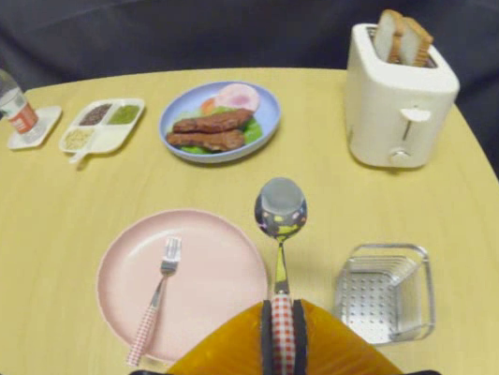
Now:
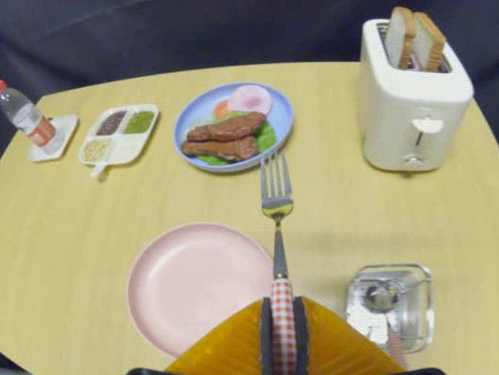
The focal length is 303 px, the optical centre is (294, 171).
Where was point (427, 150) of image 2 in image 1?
[414, 145]
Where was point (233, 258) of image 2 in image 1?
[214, 244]
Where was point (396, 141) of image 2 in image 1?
[384, 133]
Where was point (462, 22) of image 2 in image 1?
[444, 36]
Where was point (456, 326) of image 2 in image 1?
[453, 320]
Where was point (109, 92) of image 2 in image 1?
[96, 87]
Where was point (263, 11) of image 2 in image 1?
[255, 17]
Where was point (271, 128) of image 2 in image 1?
[257, 125]
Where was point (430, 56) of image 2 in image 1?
[417, 54]
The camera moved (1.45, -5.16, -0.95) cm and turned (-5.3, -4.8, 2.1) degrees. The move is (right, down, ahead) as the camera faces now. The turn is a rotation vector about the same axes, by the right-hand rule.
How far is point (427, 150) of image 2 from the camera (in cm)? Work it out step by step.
Match in image 1: (414, 145)
Lens distortion: too large to triangulate
Estimated depth ≈ 37.8 cm
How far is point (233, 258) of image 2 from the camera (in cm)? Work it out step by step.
Match in image 1: (214, 244)
Lens distortion: too large to triangulate
Estimated depth ≈ 36.0 cm
